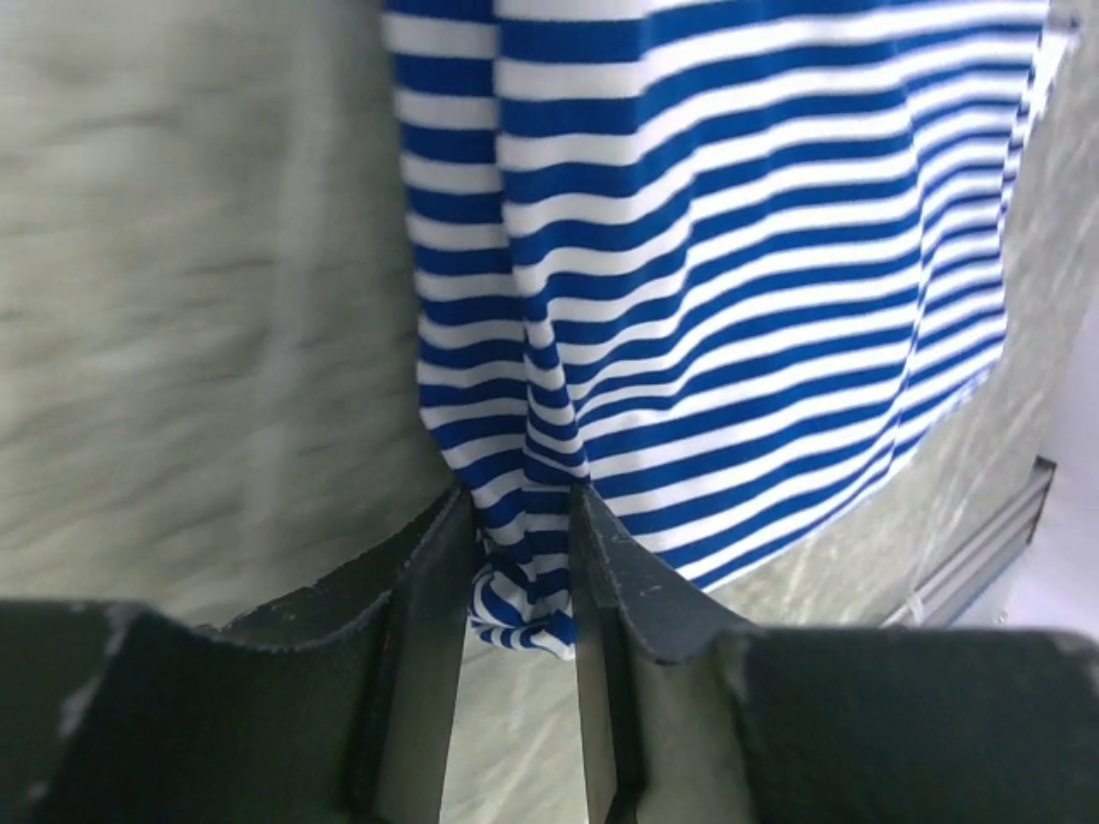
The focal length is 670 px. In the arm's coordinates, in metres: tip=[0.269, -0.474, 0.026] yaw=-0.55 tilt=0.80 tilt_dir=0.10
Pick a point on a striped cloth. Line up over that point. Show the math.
Striped cloth: at (708, 224)
Where the gripper would land: (520, 496)
Error right in the picture ≈ 0.041 m
Error up in the picture ≈ 0.057 m
Picture right, in the arm's axes = (cos(yaw), sin(yaw)) = (cos(-0.55), sin(-0.55)) = (0.853, -0.523)
Picture up, in the arm's axes = (-sin(yaw), cos(yaw)) = (0.523, 0.853)
Move = error right × picture right + error up × picture up = 0.041 × (0.853, -0.523) + 0.057 × (0.523, 0.853) = (0.065, 0.027) m
Target = tip + move = (0.269, -0.474) + (0.065, 0.027) = (0.334, -0.447) m
Distance to move = √(0.065² + 0.027²) = 0.070 m
Lined up to begin with (within 0.02 m)? 0.070 ≥ 0.02, so no
